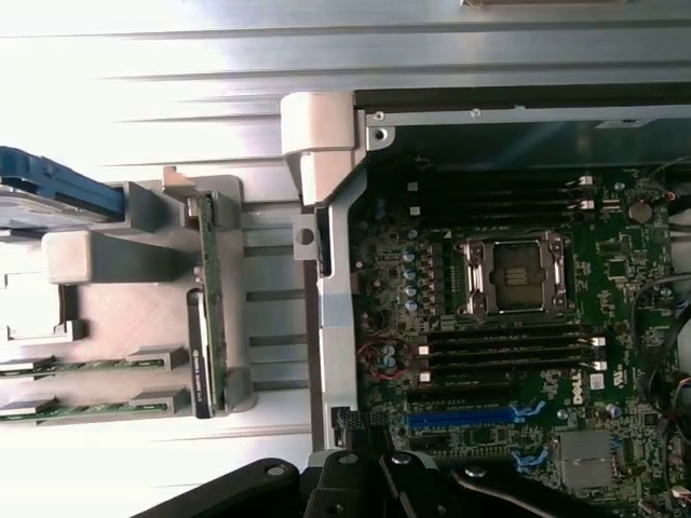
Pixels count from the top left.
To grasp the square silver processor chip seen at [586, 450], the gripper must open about 4.4 cm.
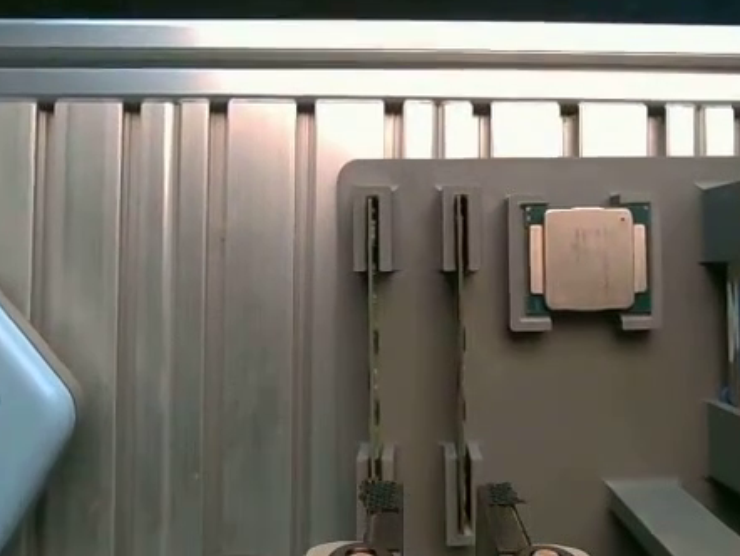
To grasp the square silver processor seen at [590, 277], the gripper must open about 3.7 cm.
